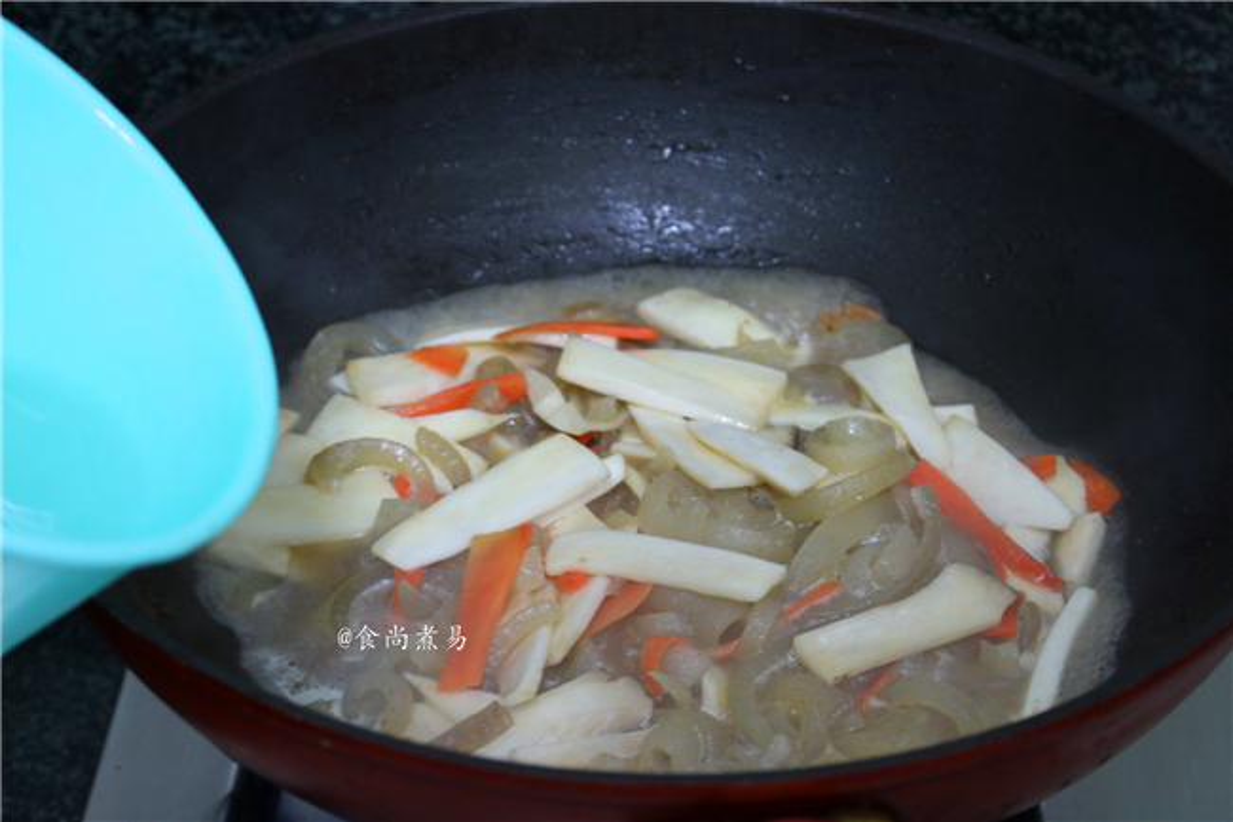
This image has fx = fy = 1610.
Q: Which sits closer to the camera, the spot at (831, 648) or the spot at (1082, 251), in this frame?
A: The spot at (831, 648)
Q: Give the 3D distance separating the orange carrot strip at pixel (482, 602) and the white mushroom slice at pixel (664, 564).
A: About 4.4 centimetres
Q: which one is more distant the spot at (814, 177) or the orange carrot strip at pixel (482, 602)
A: The spot at (814, 177)
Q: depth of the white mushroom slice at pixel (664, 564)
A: About 38.7 centimetres
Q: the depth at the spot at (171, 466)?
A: About 30.3 centimetres
